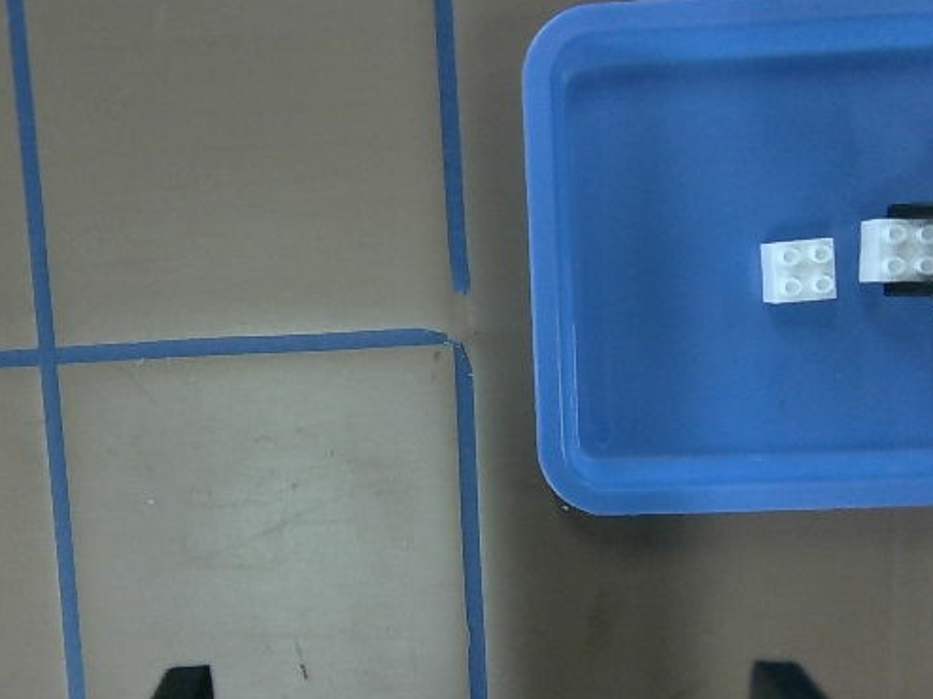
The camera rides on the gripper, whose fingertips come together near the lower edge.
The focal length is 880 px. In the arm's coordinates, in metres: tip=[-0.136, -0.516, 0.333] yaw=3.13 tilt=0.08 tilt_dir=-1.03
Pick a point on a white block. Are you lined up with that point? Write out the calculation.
White block: at (797, 269)
Going straight down, the gripper lands at: (471, 432)
Offset right in the picture ≈ 0.174 m
Offset up in the picture ≈ 0.087 m
Picture right, in the arm's axes = (cos(yaw), sin(yaw)) = (cos(3.13), sin(3.13)) = (-1.000, 0.012)
Picture up, in the arm's axes = (-sin(yaw), cos(yaw)) = (-0.012, -1.000)
Move = offset right · picture right + offset up · picture up = 0.174 · (-1.000, 0.012) + 0.087 · (-0.012, -1.000) = (-0.175, -0.085) m
Target = tip + move = (-0.136, -0.516) + (-0.175, -0.085) = (-0.311, -0.601) m
Distance to move = √((-0.175)² + (-0.085)²) = 0.195 m
Lined up (within 0.02 m)? 0.195 ≥ 0.02, so no
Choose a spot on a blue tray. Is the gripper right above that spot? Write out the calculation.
Blue tray: at (701, 129)
Going straight down, the gripper lands at: (471, 432)
Offset right in the picture ≈ 0.129 m
Offset up in the picture ≈ 0.166 m
Picture right, in the arm's axes = (cos(yaw), sin(yaw)) = (cos(3.13), sin(3.13)) = (-1.000, 0.012)
Picture up, in the arm's axes = (-sin(yaw), cos(yaw)) = (-0.012, -1.000)
Move = offset right · picture right + offset up · picture up = 0.129 · (-1.000, 0.012) + 0.166 · (-0.012, -1.000) = (-0.131, -0.164) m
Target = tip + move = (-0.136, -0.516) + (-0.131, -0.164) = (-0.267, -0.680) m
Distance to move = √((-0.131)² + (-0.164)²) = 0.210 m
Lined up (within 0.02 m)? 0.210 ≥ 0.02, so no
